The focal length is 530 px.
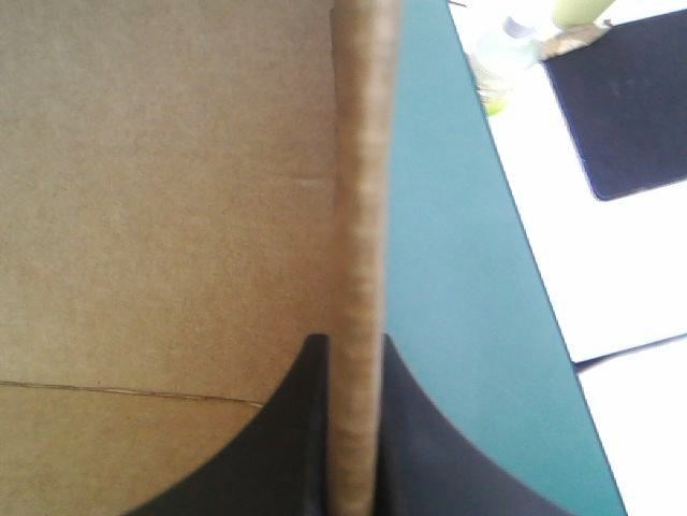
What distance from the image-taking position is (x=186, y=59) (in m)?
0.206

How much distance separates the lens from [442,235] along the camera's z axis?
367 mm

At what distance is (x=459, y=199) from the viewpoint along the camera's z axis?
0.374 metres

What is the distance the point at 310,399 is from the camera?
89 mm

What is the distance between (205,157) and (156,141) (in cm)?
2.0

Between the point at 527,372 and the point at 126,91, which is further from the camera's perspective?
the point at 527,372

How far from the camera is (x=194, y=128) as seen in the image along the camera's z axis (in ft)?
0.675

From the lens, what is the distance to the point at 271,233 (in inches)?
8.02

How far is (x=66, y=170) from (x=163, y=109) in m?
0.045

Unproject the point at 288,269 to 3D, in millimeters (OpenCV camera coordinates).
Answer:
(-21, 14, 203)

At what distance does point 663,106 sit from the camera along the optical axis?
49.4 centimetres

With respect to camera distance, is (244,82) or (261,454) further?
(244,82)

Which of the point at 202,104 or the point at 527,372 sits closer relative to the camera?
the point at 202,104

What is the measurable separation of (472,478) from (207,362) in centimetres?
14.9

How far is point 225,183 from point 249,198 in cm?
1.1

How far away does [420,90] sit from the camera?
0.395 meters

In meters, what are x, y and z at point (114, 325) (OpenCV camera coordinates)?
(-0.086, 0.035, 0.202)

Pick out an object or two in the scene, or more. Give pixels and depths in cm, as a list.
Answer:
- dark mat [629, 108]: 49.4 cm
